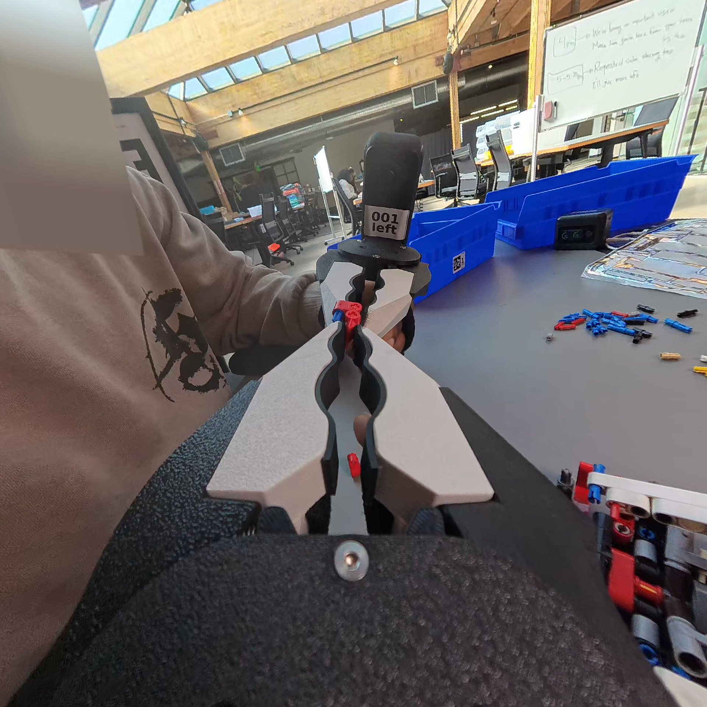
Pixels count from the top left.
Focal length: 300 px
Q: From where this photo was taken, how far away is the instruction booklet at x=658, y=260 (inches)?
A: Estimated at 15.4 in.
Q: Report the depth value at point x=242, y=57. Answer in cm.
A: Its depth is about 410.7 cm.
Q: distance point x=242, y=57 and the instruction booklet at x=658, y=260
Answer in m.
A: Close to 5.778 m.
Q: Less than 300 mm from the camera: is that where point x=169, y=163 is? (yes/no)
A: no
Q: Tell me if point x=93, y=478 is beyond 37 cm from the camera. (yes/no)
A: no
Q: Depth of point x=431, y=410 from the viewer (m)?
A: Point x=431, y=410 sits about 0.085 m away.
